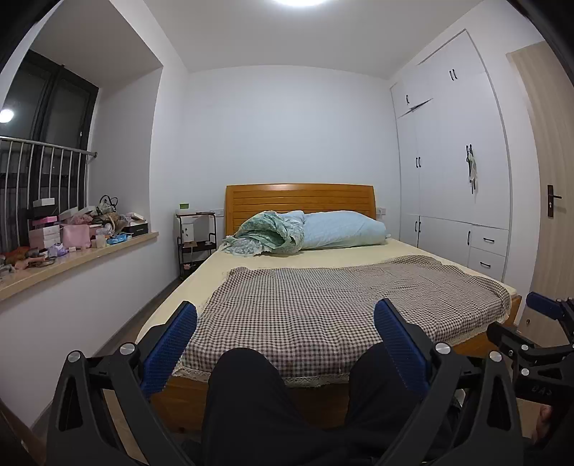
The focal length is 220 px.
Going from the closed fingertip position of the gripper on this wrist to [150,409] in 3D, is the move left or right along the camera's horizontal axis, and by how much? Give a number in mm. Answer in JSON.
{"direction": "left", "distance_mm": 47}

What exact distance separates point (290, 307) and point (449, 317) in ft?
1.965

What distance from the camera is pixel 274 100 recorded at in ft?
7.472

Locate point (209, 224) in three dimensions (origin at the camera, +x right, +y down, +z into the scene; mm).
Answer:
(-808, -188, 2312)

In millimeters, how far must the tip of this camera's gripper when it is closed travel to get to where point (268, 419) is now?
260

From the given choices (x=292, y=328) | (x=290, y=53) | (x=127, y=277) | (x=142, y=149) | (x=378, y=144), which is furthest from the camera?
(x=378, y=144)

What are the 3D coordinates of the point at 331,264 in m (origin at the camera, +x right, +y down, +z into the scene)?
(0.300, 0.147, 1.386)

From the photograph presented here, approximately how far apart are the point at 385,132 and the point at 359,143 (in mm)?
460

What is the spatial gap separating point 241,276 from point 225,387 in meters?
0.729

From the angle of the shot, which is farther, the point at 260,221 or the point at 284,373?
the point at 260,221

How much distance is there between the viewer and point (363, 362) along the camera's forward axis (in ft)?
1.454

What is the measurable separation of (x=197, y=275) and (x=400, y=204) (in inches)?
103.24

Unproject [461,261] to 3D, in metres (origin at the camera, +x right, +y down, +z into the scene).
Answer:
(1.639, 0.184, 1.561)

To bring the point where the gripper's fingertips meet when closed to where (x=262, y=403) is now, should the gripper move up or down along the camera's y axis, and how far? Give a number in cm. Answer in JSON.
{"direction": "down", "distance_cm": 22.5}

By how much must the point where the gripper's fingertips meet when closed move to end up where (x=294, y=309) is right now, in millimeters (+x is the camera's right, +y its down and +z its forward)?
(36, 207, 632)

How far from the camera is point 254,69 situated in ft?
7.155

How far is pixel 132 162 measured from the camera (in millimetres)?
1541

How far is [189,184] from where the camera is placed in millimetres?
2295

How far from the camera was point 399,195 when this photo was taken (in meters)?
2.631

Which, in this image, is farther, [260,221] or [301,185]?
[301,185]

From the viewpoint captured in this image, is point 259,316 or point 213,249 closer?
point 259,316

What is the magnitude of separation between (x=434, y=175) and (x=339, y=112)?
4.505ft

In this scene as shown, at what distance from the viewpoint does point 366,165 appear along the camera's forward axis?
2.525m

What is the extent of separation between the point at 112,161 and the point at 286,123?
1.934 meters

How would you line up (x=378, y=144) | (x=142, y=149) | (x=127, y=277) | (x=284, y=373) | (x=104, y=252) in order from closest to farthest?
(x=284, y=373), (x=104, y=252), (x=127, y=277), (x=142, y=149), (x=378, y=144)

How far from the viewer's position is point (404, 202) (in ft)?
8.432

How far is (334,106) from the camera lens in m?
2.363
